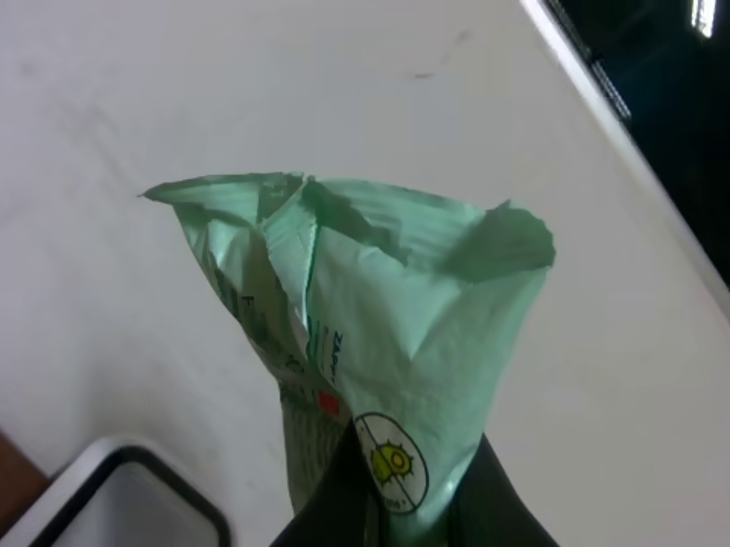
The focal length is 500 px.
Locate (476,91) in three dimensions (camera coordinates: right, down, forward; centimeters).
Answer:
(5.3, -8.7, 23.0)

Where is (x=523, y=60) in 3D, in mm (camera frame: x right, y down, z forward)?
(76, -102, 229)

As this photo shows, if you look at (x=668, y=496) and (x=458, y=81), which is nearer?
(x=458, y=81)

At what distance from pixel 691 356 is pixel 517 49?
181 millimetres

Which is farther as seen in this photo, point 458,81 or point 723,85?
point 723,85

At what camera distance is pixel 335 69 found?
0.755 feet

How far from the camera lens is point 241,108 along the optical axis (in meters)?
0.234

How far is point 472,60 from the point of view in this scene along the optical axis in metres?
0.229

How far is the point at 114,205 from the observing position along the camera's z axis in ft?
0.802

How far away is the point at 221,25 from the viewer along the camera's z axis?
0.230 meters

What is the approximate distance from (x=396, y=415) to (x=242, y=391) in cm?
20.0

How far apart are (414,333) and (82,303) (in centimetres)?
23.1

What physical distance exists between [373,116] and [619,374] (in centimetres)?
18.2

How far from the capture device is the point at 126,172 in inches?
9.51

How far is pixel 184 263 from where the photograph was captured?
0.247 metres

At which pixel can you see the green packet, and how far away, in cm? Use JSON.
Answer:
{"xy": [374, 306], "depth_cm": 7.6}

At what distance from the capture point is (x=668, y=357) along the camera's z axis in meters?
0.246

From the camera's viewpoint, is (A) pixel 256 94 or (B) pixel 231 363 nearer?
(A) pixel 256 94
